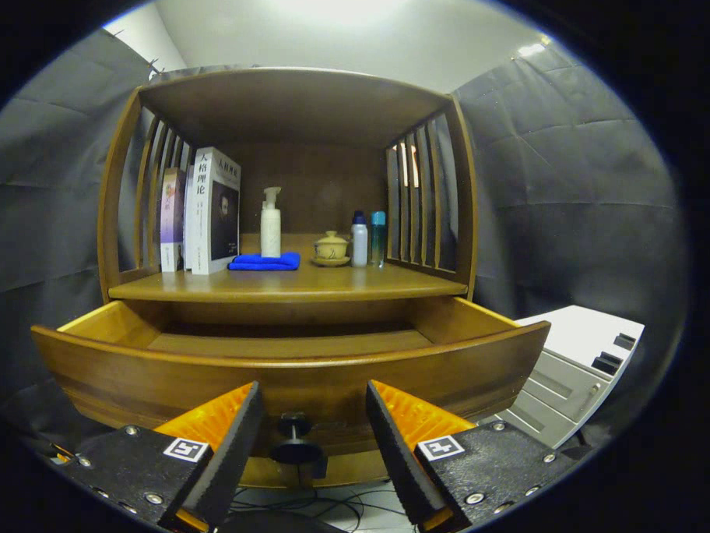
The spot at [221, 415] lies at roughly 4 inches from the camera.
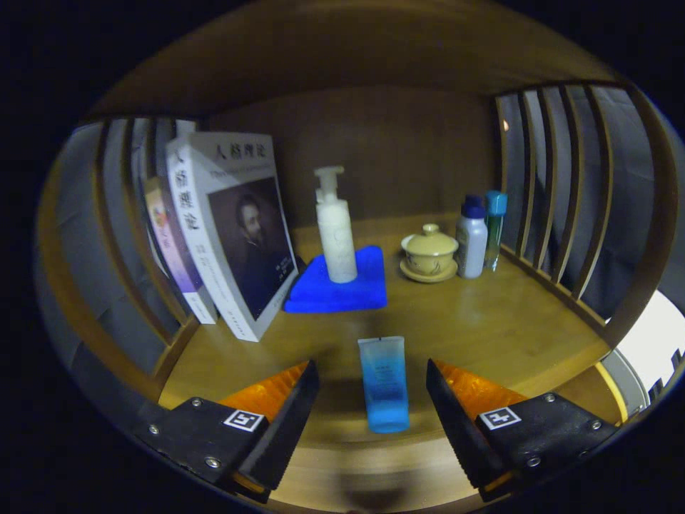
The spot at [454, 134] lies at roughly 13 inches from the camera.
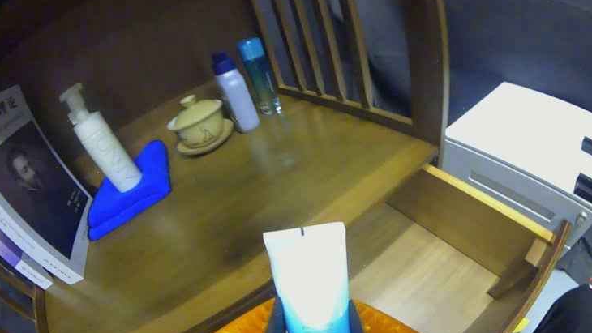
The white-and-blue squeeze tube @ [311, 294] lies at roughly 4 inches from the camera.
